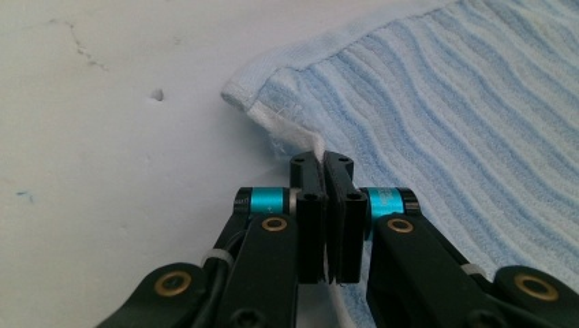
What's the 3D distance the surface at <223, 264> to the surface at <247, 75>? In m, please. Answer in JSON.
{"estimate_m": 0.077}
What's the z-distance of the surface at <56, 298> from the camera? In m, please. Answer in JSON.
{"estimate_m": 0.093}
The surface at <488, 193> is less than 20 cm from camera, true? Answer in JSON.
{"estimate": true}
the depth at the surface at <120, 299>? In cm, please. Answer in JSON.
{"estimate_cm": 9.4}
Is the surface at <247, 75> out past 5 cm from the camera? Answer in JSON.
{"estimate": true}
